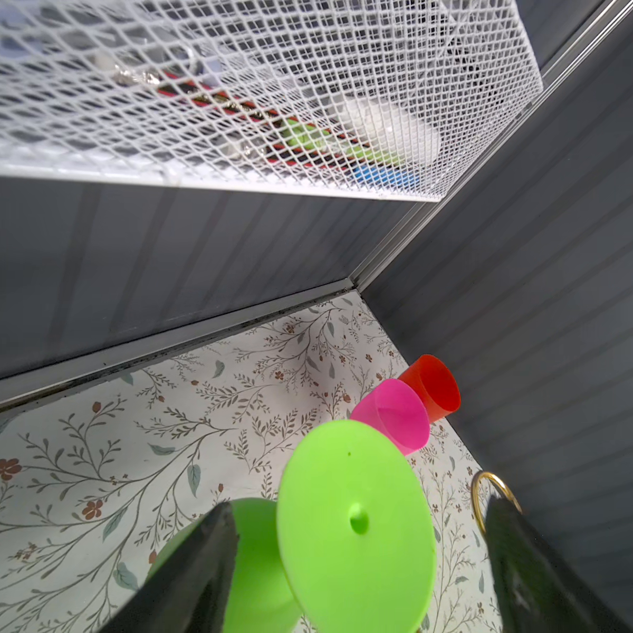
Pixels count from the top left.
Should the robot shift its gripper right or left to close the space between the gripper and the red cup @ (419, 374)?
Right.
Determine whether the gripper lies to the right or left of the pink cup @ (390, 410) in image coordinates.
Left.
